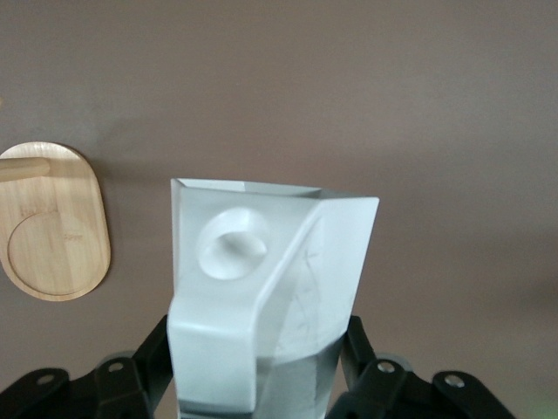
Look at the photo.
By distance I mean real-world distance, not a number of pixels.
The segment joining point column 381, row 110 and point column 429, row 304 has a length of 333 mm.
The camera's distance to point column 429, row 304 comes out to 574 mm.
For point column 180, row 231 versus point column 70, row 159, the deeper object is point column 70, row 159.
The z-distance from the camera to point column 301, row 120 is 483 mm.
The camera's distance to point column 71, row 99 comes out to 433 mm.
